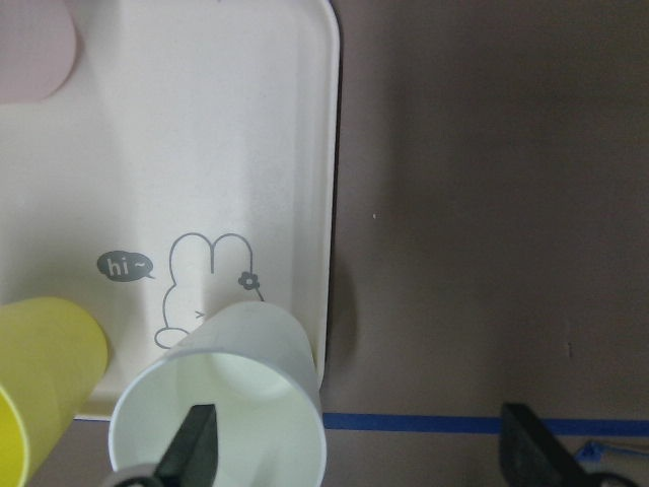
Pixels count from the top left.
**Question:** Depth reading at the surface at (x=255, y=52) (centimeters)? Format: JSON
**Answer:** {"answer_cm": 22}

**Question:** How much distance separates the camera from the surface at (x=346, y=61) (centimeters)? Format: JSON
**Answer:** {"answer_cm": 22}

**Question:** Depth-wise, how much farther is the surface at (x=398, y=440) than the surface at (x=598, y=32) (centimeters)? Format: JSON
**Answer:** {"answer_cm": 4}

